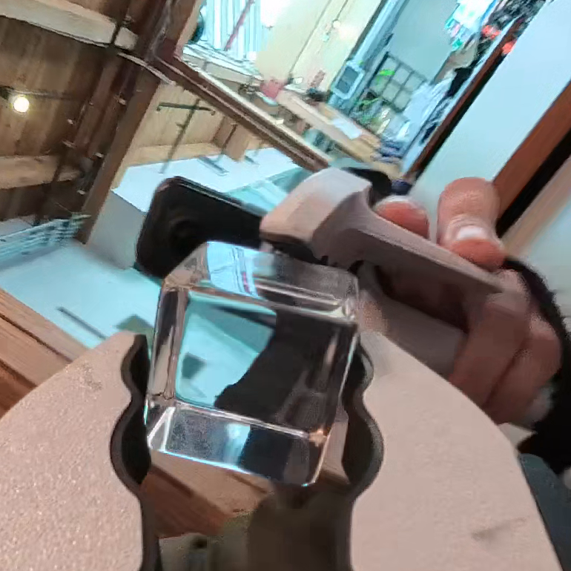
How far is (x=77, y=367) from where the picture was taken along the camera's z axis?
0.108 meters

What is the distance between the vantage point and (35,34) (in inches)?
175.06

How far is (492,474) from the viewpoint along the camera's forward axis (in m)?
0.087

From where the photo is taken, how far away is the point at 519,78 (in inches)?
42.65
